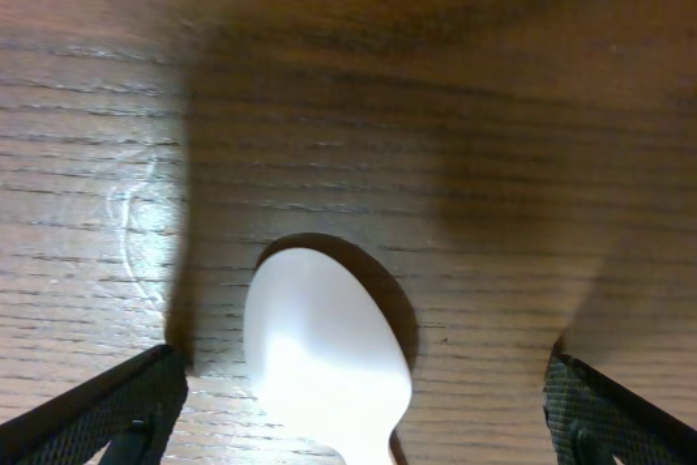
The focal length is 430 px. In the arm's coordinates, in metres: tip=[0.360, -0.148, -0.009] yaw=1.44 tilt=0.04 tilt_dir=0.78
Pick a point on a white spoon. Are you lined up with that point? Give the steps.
White spoon: pixel (326, 362)
Where the gripper would land: (360, 383)
Gap right in the picture ~ -0.008 m
Gap up in the picture ~ 0.007 m
Picture right, in the arm's axes = (cos(yaw), sin(yaw)) = (cos(1.44), sin(1.44)) = (0.130, 0.991)
Picture up, in the arm's axes = (-sin(yaw), cos(yaw)) = (-0.991, 0.130)
Move = gap right * picture right + gap up * picture up = -0.008 * (0.130, 0.991) + 0.007 * (-0.991, 0.130) = (-0.008, -0.007) m
New position = tip + move = (0.360, -0.148) + (-0.008, -0.007) = (0.352, -0.155) m
Length of the move = sqrt((-0.008)**2 + (-0.007)**2) = 0.011 m
Lined up (within 0.02 m)? 0.011 < 0.02, so yes
